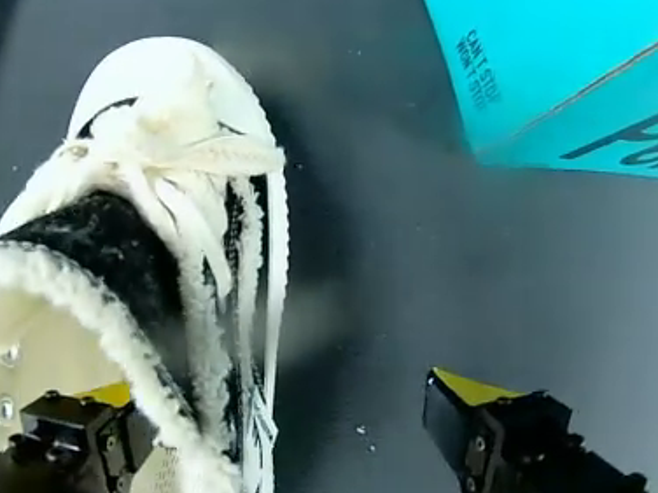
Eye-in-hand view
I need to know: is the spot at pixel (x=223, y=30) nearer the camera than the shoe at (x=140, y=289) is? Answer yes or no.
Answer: no
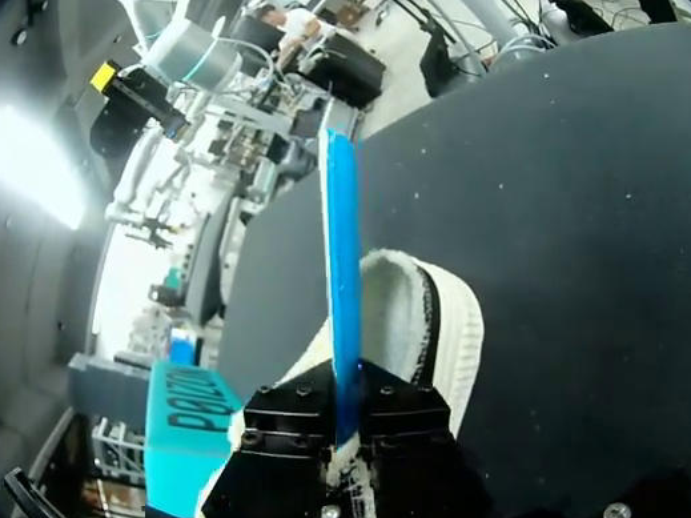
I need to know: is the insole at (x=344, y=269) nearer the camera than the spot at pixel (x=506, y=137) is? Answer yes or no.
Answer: yes
